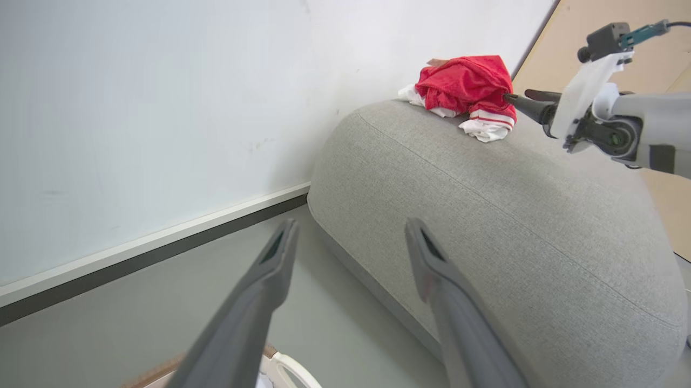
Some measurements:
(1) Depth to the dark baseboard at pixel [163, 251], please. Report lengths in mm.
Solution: Around 477 mm
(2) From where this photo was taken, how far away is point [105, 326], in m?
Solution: Around 0.382 m
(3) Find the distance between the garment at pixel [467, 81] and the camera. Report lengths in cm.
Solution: Around 39.4 cm
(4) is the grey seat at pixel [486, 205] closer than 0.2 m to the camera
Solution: No
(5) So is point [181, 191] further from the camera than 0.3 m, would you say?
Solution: Yes
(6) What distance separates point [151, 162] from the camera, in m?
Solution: Around 0.374 m
